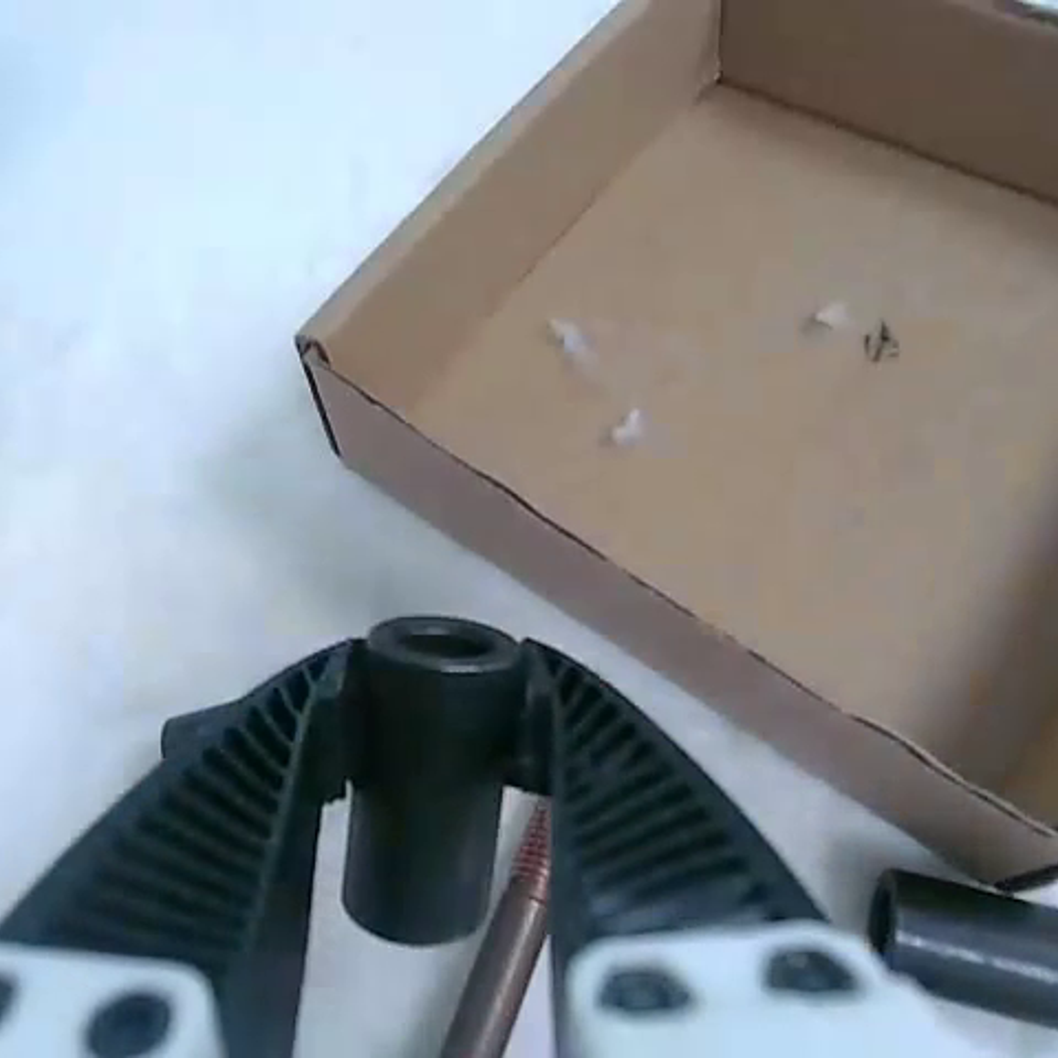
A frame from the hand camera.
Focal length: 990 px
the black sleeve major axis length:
4.0 cm.
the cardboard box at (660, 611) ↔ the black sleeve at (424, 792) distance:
6.1 cm.
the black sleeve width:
1.8 cm.
